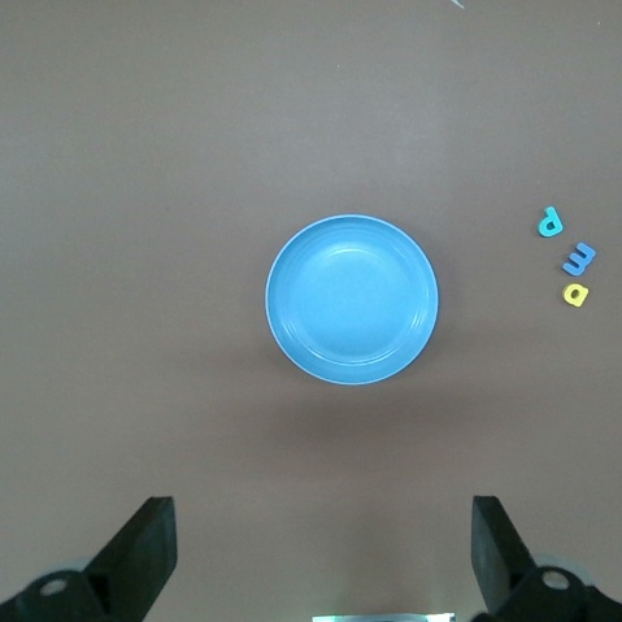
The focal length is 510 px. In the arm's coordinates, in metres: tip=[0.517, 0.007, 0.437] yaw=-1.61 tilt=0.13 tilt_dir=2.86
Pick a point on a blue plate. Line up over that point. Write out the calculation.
Blue plate: at (351, 285)
Going straight down, the gripper lands at: (359, 290)
Error right in the picture ≈ -0.009 m
Error up in the picture ≈ 0.006 m
Picture right, in the arm's axes = (cos(yaw), sin(yaw)) = (cos(-1.61), sin(-1.61)) = (-0.039, -0.999)
Picture up, in the arm's axes = (-sin(yaw), cos(yaw)) = (0.999, -0.039)
Move = error right · picture right + error up · picture up = -0.009 · (-0.039, -0.999) + 0.006 · (0.999, -0.039) = (0.006, 0.009) m
Target = tip + move = (0.517, 0.007) + (0.006, 0.009) = (0.523, 0.016) m
Distance to move = √(0.006² + 0.009²) = 0.011 m
Lined up before moving (within 0.02 m)? 0.011 < 0.02, so yes
